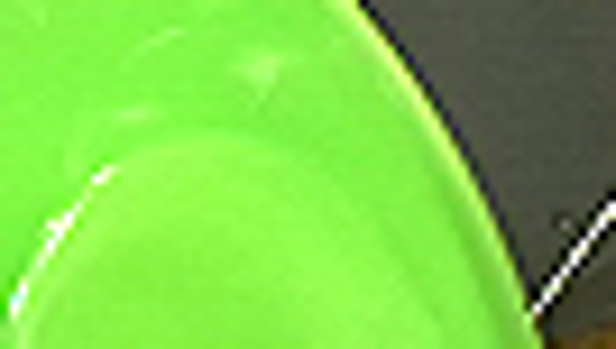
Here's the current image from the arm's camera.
Between the green bowl seen at (x=50, y=243) and the point at (x=372, y=215), the one that lies farther from the camera is the green bowl seen at (x=50, y=243).
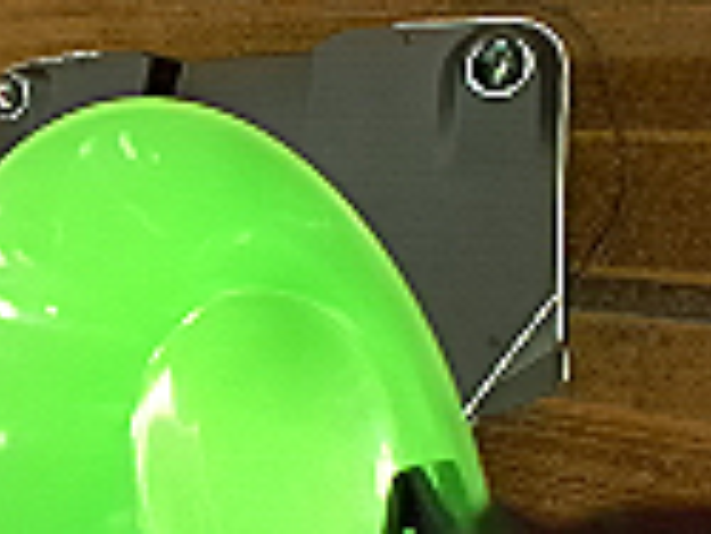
Between the point at (x=321, y=247) and the wide lime-green bowl seen at (x=145, y=355), the one that lies farther from the camera is the wide lime-green bowl seen at (x=145, y=355).
